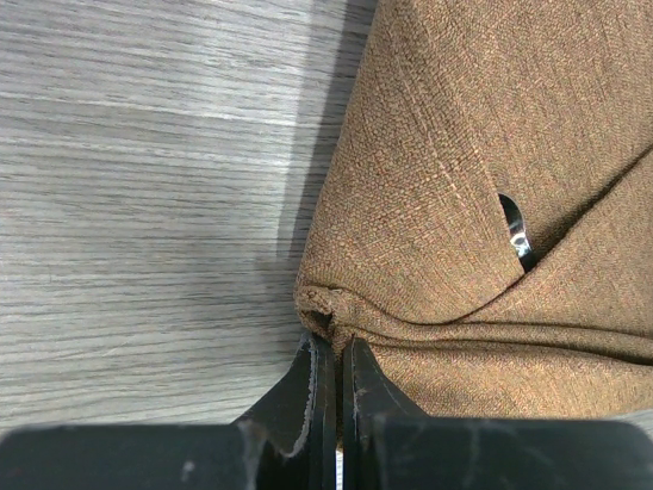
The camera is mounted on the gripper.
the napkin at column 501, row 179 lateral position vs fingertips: 55 millimetres right
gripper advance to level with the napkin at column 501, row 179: 47 millimetres
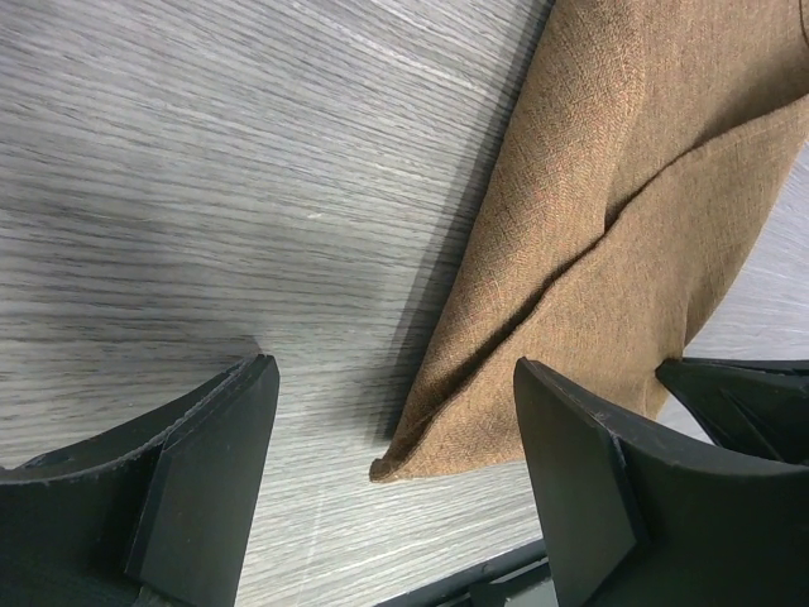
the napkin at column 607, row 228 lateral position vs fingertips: 98 millimetres right
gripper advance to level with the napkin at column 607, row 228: 92 millimetres
